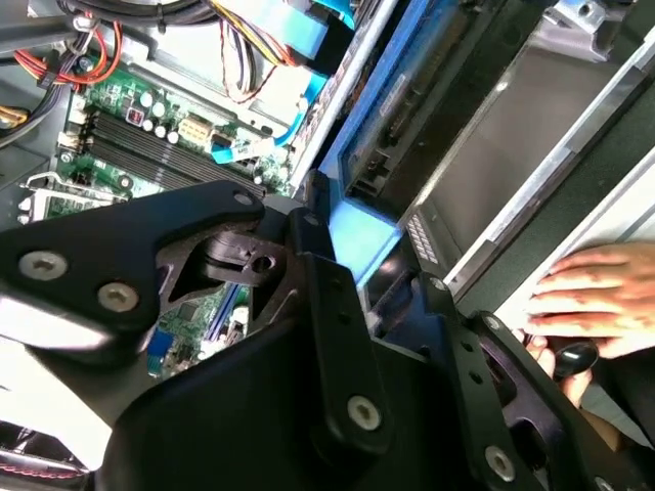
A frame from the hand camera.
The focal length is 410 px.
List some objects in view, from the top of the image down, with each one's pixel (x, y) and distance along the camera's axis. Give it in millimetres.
red and black wire: [36, 67], 231 mm
black cable bundle: [246, 83], 268 mm
green motherboard: [123, 93], 276 mm
black cable bundle: [53, 94], 267 mm

